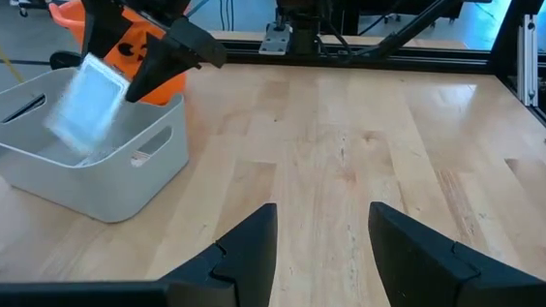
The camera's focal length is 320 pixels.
Q: what sideways move puts the gripper in line with the bin near 106,184?
[a] left by 0.172 meters [b] right by 0.172 meters
A: a
Q: In the direction the gripper is pointing, how far off is the bin near 106,184?
[a] 0.300 meters [b] 0.149 meters [c] 0.605 meters
A: b
